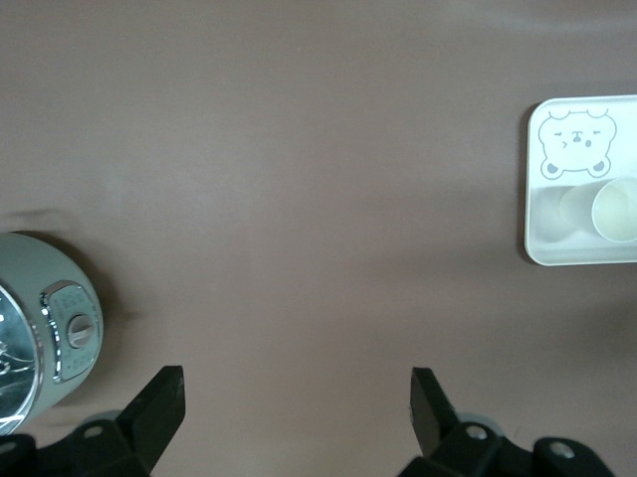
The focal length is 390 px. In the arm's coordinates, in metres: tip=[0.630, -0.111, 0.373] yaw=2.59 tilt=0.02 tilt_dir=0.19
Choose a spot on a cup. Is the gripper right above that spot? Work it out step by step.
Cup: at (600, 208)
Where the gripper would land: (317, 260)
Error right in the picture ≈ 0.329 m
Error up in the picture ≈ 0.068 m
Picture right, in the arm's axes = (cos(yaw), sin(yaw)) = (cos(2.59), sin(2.59)) = (-0.852, 0.524)
Picture up, in the arm's axes = (-sin(yaw), cos(yaw)) = (-0.524, -0.852)
Move = error right * picture right + error up * picture up = 0.329 * (-0.852, 0.524) + 0.068 * (-0.524, -0.852) = (-0.316, 0.114) m
Target = tip + move = (0.630, -0.111) + (-0.316, 0.114) = (0.314, 0.003) m
Distance to move = sqrt((-0.316)^2 + 0.114^2) = 0.336 m
Lined up (within 0.02 m)? 0.336 >= 0.02, so no
